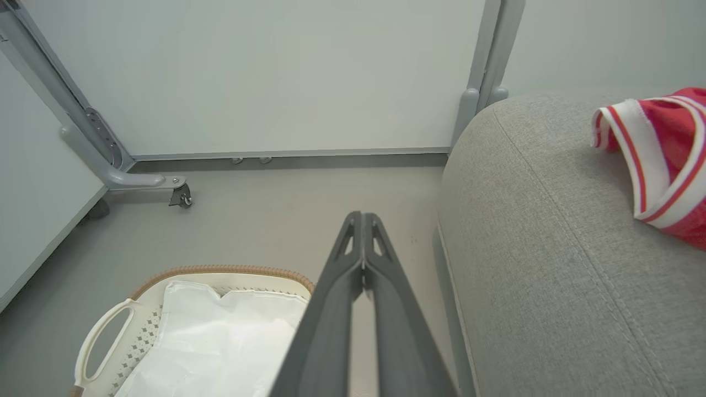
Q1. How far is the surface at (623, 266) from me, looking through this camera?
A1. 18.3 centimetres.

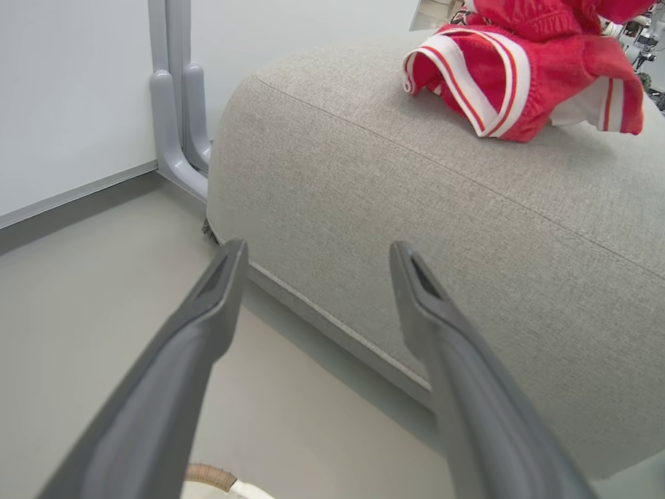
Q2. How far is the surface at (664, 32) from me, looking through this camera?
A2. 270.9 centimetres.

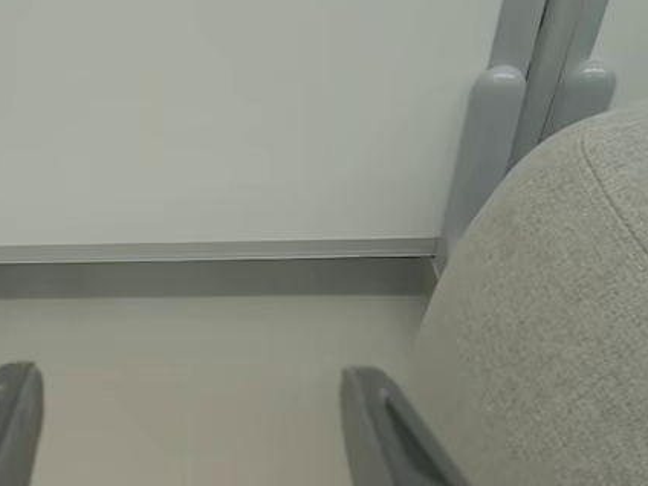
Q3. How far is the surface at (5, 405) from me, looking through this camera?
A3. 9.2 centimetres.

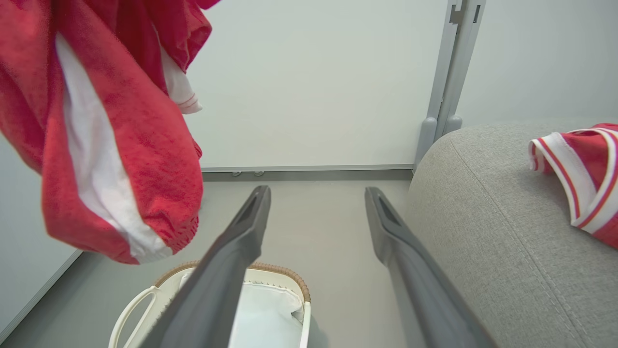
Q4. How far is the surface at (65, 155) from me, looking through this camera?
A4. 11.2 centimetres.

